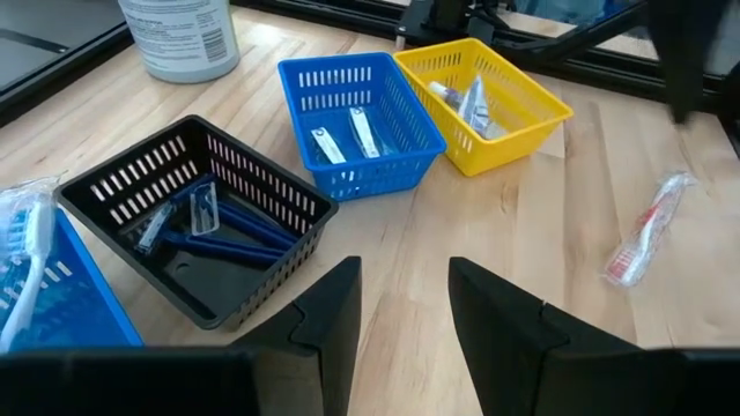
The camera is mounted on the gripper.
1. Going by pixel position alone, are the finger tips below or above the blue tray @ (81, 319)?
above
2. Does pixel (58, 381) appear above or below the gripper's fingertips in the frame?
below
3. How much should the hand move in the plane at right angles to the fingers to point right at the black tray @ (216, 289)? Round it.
0.12 metres to the left / 0.09 metres down
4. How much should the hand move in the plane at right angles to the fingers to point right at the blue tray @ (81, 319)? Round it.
0.19 metres to the left / 0.09 metres down
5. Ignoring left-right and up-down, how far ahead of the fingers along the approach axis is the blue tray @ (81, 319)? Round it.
0.10 metres
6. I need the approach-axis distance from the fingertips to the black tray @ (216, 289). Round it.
0.13 metres
